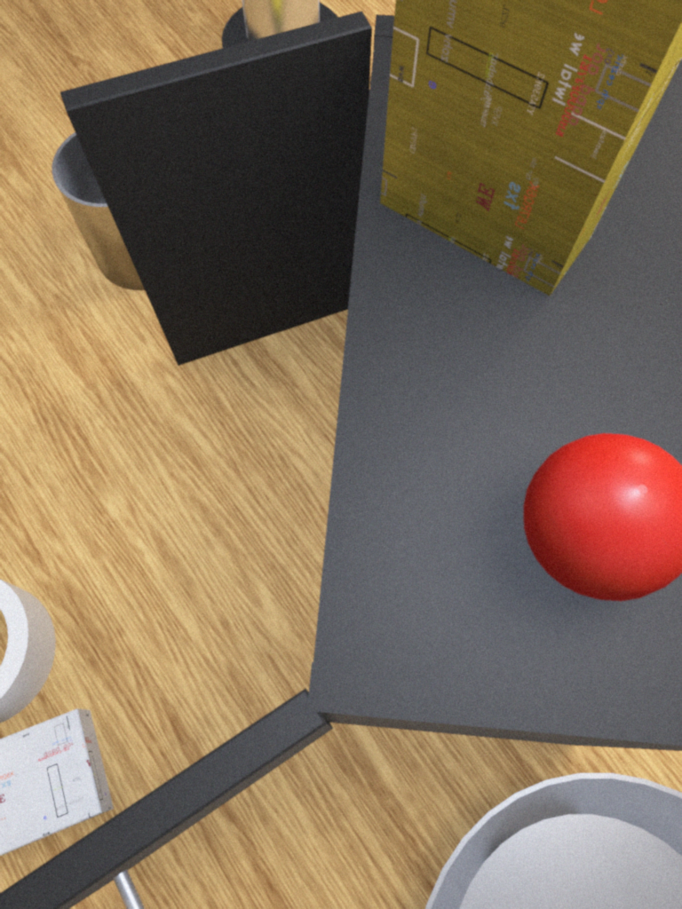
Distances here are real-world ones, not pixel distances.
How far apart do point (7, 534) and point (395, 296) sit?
15.20 inches

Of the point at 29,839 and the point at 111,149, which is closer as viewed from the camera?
the point at 111,149

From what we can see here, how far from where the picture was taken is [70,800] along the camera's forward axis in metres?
0.44

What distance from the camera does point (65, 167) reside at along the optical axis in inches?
21.66

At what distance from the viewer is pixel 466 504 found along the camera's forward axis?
0.27m

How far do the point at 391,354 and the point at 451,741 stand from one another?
1.015 feet

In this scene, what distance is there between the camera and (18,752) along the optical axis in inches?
17.73

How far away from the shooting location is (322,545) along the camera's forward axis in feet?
1.74

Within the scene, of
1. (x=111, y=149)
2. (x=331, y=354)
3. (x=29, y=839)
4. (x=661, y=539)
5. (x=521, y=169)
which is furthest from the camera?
(x=331, y=354)

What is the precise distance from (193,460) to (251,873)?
295 mm

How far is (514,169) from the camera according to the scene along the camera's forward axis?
0.850 feet

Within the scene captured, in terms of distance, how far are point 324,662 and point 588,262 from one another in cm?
20.9

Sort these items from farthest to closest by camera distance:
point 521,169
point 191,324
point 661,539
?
point 191,324, point 521,169, point 661,539

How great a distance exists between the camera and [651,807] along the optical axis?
1.439 ft

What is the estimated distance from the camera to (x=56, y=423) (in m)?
0.57

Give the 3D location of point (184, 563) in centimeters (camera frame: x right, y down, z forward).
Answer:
(-11.9, 8.3, 52.4)

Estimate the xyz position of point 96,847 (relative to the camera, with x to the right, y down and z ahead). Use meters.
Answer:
(-0.079, 0.127, 0.224)

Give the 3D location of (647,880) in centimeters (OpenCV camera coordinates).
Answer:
(19.7, 27.4, 44.3)

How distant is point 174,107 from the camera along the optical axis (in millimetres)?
366

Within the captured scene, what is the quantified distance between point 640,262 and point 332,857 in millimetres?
403

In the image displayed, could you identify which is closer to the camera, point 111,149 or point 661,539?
point 661,539

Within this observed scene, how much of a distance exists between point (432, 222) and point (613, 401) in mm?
112

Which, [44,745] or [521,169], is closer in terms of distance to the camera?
[521,169]
